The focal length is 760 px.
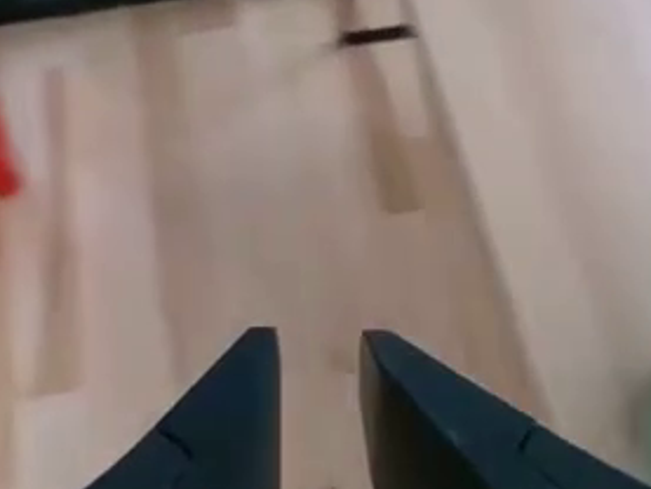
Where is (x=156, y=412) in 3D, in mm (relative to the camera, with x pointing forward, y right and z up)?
(438, -99, -97)

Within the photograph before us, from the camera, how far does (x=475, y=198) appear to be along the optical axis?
337 mm

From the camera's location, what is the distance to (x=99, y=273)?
0.47 metres

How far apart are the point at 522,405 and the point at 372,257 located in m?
0.12

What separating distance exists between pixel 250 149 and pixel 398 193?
0.10 metres

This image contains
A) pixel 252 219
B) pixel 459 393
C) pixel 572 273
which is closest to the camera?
pixel 459 393

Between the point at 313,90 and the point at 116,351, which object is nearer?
the point at 116,351

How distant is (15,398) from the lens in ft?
1.43

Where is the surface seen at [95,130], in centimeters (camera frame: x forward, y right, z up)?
(51.4, -15.9, 7.8)

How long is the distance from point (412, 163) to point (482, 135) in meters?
0.17

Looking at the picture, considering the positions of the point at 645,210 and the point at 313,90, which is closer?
the point at 645,210

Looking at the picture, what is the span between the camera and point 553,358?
0.31 meters

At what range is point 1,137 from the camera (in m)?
0.46

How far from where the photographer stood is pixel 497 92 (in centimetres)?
36.0

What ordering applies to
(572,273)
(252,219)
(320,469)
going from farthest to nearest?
(252,219) → (320,469) → (572,273)

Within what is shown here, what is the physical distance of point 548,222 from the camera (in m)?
0.33

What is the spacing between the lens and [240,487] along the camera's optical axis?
6.4 cm

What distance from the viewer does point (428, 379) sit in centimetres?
9.0

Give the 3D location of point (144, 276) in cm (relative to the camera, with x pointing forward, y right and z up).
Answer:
(47.2, -11.4, -2.0)

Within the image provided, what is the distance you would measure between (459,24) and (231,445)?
0.34 m

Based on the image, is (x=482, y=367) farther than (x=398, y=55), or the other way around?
(x=398, y=55)

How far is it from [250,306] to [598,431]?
229 millimetres

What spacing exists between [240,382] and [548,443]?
3.3 centimetres
